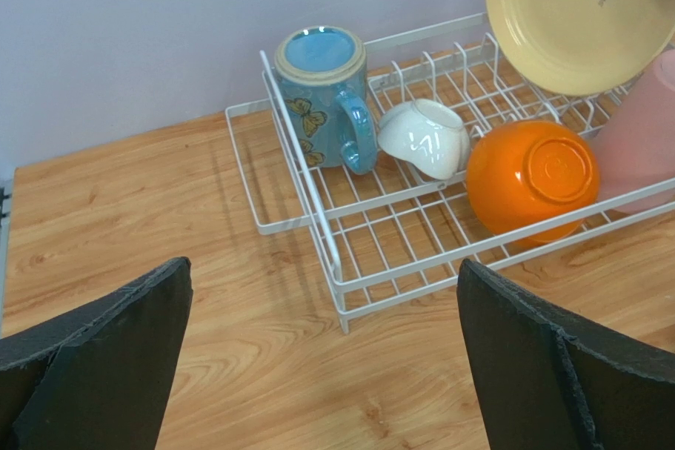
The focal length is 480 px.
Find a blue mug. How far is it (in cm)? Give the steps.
Pixel: (321, 54)
Edge pixels: (316, 26), (333, 166)
Size in pixels = √((333 - 316)² + (166 - 26)²) = 141 px
True size ≈ 13.6 cm
Distance = focal length × true size / size in pixels = 480 × 13.6 / 141 = 46.3 cm
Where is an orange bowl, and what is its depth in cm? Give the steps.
Pixel: (531, 180)
Edge pixels: (513, 122), (545, 219)
Size in pixels = √((545 - 513)² + (219 - 122)²) = 102 px
True size ≈ 8.8 cm
Distance = focal length × true size / size in pixels = 480 × 8.8 / 102 = 41.4 cm
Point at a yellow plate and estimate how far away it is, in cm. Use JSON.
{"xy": [587, 7], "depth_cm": 43.3}
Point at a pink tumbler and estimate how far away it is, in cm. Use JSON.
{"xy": [653, 137], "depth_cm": 38.4}
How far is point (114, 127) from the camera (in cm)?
60.1
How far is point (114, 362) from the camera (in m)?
0.10
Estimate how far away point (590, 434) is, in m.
0.07
